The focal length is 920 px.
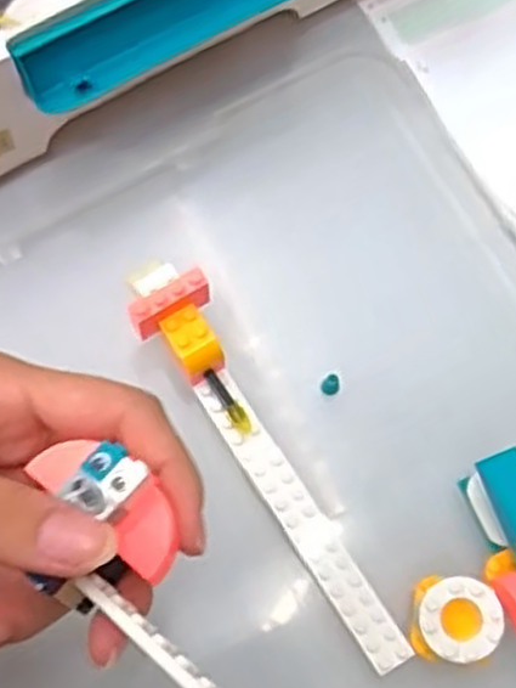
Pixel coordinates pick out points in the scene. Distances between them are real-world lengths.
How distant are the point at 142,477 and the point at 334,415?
160 millimetres

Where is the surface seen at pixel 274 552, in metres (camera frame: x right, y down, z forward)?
(0.007, 0.084, 0.361)

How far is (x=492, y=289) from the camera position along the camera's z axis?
397mm

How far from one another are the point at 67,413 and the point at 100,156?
0.648 feet

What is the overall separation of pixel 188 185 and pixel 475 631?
0.717 feet

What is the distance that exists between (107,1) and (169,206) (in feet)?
0.268

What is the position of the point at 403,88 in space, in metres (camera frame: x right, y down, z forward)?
(0.064, -0.111, 0.430)

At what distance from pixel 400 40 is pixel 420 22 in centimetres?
1.5

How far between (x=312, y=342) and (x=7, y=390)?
0.544 feet

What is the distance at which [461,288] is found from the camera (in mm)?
396

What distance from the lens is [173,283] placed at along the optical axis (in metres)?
0.354

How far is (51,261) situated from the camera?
0.397 metres

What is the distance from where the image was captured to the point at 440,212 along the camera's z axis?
1.337 feet

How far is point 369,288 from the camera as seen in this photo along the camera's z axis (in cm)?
39.3

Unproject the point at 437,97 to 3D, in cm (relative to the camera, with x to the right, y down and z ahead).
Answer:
(7.9, -10.6, 42.8)

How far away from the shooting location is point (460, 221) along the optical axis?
0.407 m

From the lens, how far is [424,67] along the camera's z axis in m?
0.432

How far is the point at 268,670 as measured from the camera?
35.4 cm
